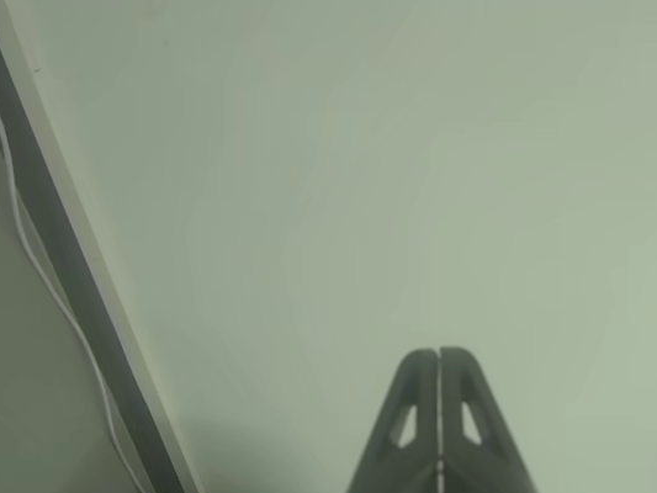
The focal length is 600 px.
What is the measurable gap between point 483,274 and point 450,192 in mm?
105

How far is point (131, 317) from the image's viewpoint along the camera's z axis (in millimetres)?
823

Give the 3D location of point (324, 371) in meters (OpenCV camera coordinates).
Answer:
(-0.003, 0.163, 0.793)

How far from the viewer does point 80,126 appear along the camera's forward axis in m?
0.721

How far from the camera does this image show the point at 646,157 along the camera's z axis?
58.2 cm

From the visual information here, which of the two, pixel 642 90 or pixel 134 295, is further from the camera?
pixel 134 295

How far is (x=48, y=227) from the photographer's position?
2.529ft

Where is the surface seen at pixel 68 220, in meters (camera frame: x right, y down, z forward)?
(-0.290, -0.028, 0.759)

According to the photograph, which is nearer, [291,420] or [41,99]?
[41,99]

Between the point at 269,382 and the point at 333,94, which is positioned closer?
the point at 333,94

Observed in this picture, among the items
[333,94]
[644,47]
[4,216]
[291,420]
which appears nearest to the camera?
[644,47]

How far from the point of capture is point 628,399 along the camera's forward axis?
27.74 inches

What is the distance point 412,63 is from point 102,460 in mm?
646

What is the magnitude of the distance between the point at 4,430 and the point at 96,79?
383 mm

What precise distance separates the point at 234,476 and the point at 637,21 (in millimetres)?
799

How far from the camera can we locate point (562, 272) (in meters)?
0.657

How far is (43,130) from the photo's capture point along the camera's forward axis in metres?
0.720

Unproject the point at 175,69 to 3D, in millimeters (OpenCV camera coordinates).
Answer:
(-148, -176, 667)

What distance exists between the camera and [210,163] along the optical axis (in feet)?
2.305

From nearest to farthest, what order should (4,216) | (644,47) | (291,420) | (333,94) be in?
(644,47), (333,94), (4,216), (291,420)

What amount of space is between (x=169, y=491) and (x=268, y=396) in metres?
0.258

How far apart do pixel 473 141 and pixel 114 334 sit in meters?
0.523

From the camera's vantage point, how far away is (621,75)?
0.558m
